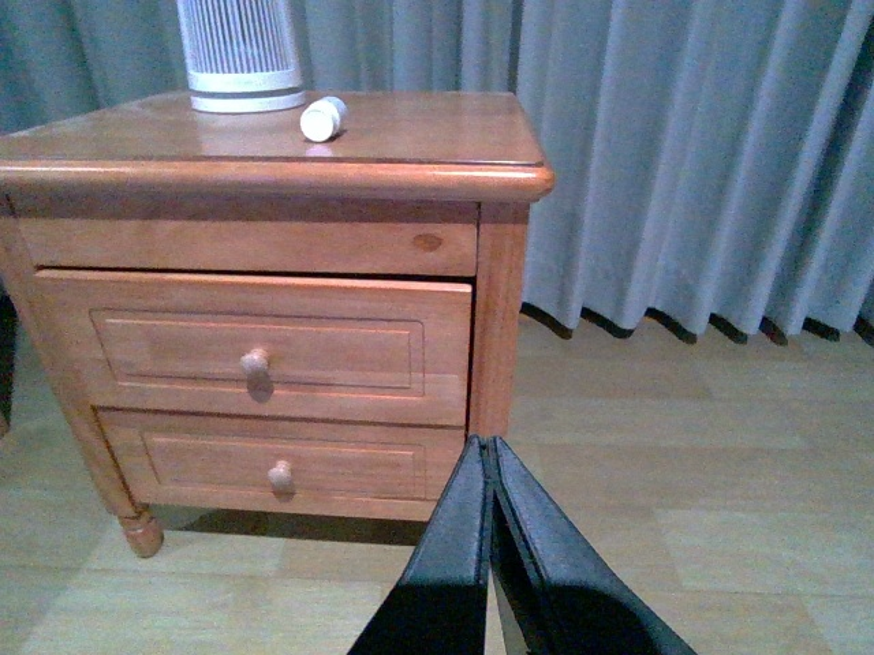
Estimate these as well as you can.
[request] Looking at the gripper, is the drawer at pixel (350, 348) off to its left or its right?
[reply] left
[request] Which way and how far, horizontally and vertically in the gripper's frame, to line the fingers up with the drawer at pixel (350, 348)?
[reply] left 8.7 centimetres and down 18.5 centimetres
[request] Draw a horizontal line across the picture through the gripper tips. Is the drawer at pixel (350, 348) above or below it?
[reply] above
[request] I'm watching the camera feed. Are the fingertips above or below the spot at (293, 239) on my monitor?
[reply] below
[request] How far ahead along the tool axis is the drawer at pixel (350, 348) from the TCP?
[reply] 33.9 centimetres
